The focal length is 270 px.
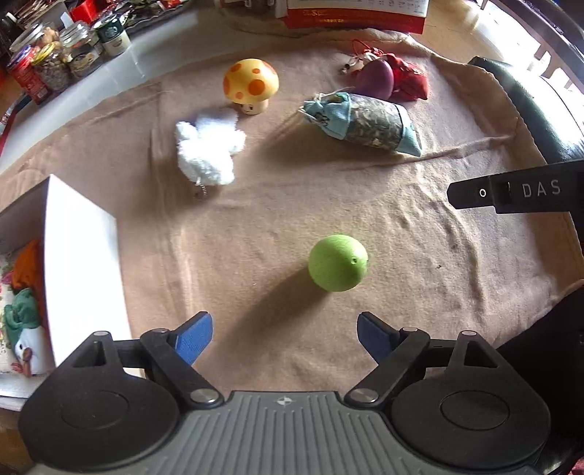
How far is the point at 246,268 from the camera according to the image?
26.7 cm

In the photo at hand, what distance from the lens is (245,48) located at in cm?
35.8

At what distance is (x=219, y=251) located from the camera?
0.273 m

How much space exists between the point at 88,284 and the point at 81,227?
2.25 inches

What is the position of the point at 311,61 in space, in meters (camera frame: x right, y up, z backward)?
(0.039, 0.295, -0.345)

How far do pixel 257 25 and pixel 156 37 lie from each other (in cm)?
23.3

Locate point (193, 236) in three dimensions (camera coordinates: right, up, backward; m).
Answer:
(-0.098, 0.017, -0.278)

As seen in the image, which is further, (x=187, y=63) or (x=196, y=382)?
(x=187, y=63)

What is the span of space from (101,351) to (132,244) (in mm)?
231

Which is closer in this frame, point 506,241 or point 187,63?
point 506,241

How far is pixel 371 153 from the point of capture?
300mm

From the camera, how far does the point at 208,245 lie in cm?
27.5

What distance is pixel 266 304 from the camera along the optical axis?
0.838ft

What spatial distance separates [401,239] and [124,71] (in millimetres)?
540

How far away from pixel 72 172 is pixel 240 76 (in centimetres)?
28.0

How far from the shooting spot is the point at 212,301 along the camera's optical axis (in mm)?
258

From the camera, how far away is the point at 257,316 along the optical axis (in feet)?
0.826

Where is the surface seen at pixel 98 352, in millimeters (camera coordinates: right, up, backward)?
(-68, -36, -77)

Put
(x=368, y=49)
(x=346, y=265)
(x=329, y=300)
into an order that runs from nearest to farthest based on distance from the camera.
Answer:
(x=346, y=265) < (x=329, y=300) < (x=368, y=49)

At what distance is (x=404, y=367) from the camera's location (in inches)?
2.82

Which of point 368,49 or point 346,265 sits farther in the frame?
point 368,49

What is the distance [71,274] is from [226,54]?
397 mm

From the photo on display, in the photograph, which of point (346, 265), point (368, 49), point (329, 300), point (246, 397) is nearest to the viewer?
point (246, 397)
